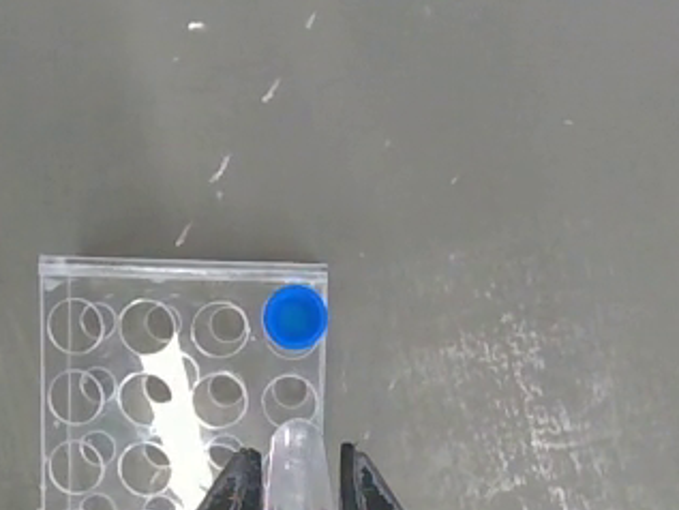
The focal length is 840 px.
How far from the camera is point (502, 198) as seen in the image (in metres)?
0.26

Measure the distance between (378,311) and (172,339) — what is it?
62 millimetres

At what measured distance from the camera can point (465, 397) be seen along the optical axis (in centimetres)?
25.6

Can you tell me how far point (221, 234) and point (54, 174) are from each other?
0.05 metres

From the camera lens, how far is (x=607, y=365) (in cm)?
25.9

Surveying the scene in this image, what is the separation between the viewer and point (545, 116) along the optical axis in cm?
25.9

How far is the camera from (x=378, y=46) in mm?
257

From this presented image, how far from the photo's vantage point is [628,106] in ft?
0.85

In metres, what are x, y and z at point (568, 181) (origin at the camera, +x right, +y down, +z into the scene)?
(0.069, -0.022, 0.259)

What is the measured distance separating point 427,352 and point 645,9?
0.12 metres

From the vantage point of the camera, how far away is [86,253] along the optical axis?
25.2 centimetres

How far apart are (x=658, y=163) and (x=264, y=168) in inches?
4.70

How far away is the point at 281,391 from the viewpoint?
0.25 metres

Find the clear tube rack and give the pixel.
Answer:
(125, 457)

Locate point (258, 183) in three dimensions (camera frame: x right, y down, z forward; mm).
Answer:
(-24, -21, 255)
